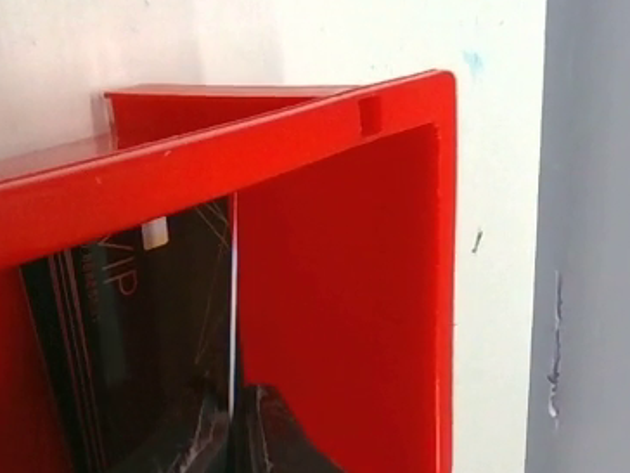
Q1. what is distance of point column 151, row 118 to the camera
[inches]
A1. Looks like 6.8 in.

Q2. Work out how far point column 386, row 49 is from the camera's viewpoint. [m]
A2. The depth is 0.287 m.

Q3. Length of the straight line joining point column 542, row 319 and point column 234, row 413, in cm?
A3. Around 37.7 cm, point to point.

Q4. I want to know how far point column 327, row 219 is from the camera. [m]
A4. Depth: 0.188 m.

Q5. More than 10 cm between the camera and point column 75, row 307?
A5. yep

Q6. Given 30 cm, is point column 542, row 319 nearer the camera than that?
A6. nope

